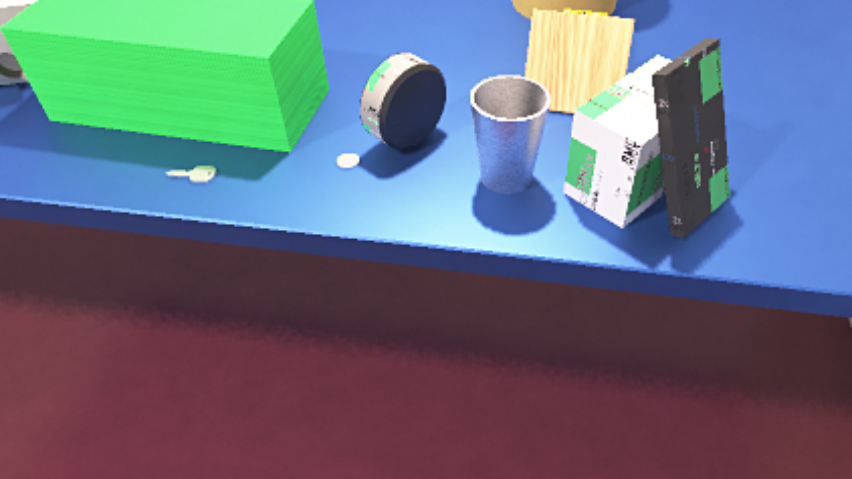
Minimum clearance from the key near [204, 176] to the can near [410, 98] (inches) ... 5.6
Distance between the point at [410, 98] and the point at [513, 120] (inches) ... 4.7
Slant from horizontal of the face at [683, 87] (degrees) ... 69
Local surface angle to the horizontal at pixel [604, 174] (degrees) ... 90
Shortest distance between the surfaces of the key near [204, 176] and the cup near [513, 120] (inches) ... 9.6
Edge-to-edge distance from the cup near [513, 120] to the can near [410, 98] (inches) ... 2.3
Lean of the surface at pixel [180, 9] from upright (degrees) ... 90
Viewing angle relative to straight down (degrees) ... 45
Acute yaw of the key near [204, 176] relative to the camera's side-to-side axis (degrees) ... 6
